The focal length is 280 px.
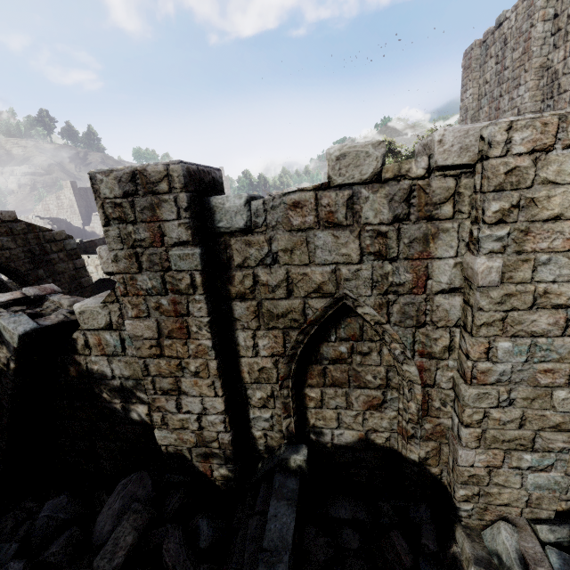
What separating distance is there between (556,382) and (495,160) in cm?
273

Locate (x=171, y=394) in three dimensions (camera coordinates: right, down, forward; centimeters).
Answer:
(-178, 171, 446)

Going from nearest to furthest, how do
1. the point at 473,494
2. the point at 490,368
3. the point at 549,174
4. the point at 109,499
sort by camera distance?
the point at 549,174
the point at 490,368
the point at 473,494
the point at 109,499

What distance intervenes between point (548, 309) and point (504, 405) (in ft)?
4.38

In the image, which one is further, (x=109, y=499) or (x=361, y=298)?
(x=109, y=499)

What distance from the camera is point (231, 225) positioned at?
12.6 feet

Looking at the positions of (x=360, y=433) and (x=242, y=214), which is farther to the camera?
(x=360, y=433)

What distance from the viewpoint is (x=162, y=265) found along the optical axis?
382cm

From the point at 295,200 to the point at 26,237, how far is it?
1298cm

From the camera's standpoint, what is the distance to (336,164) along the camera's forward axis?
3.40 metres

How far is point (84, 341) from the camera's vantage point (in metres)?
4.86

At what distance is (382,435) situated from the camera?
4785mm

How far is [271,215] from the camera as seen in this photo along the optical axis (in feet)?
12.3

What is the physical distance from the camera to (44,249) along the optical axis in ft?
39.5

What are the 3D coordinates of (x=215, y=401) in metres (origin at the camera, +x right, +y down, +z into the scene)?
(-1.07, 1.78, 4.36)

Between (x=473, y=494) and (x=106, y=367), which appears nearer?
(x=473, y=494)

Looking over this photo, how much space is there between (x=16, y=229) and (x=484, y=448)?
1549 centimetres

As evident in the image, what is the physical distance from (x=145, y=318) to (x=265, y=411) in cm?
240

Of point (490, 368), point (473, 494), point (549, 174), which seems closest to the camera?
point (549, 174)

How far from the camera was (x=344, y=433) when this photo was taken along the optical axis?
193 inches

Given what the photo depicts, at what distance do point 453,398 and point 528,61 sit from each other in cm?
1263

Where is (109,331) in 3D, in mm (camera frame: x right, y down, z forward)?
(-2895, 774, 4715)

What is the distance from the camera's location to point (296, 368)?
4488mm
